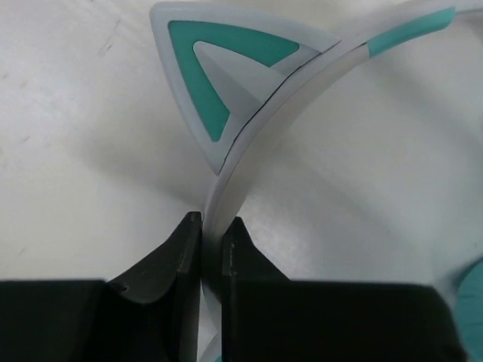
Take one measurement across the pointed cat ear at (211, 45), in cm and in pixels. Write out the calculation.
Physical size ≈ 4.0 cm
Endpoints: (166, 3), (268, 97)
Apparent size = √((268 - 166)² + (97 - 3)²) = 139 px
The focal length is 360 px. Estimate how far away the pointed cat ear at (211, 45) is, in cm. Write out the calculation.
Distance = focal length · physical size / apparent size = 360 · 4.0 / 139 = 10.4 cm
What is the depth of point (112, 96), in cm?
13.8
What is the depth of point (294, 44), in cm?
10.3
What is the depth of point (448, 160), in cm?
15.4
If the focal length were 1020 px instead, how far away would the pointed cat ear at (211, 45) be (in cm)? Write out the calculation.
Distance = focal length · physical size / apparent size = 1020 · 4.0 / 139 = 29.4 cm
